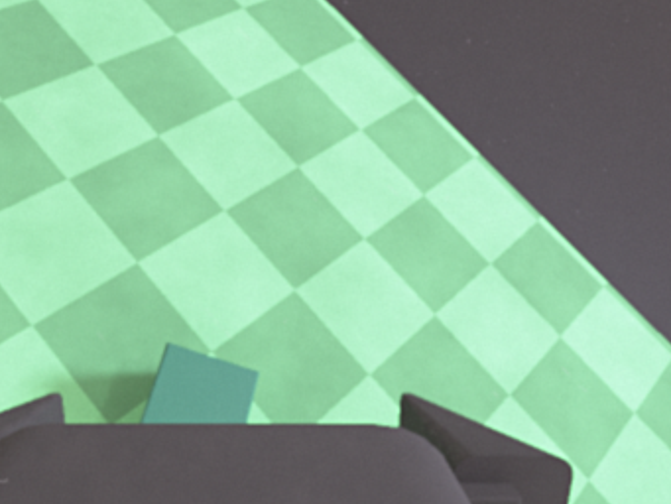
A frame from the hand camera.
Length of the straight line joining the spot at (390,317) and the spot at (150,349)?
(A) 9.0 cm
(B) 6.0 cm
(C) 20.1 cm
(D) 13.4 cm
D
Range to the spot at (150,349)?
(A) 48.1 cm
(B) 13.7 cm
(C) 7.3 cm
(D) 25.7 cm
D
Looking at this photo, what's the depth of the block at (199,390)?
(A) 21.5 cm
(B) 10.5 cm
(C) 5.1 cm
A
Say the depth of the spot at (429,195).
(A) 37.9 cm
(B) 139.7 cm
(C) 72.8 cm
A
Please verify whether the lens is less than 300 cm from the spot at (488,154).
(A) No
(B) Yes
B
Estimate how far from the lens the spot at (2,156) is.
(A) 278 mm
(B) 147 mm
A
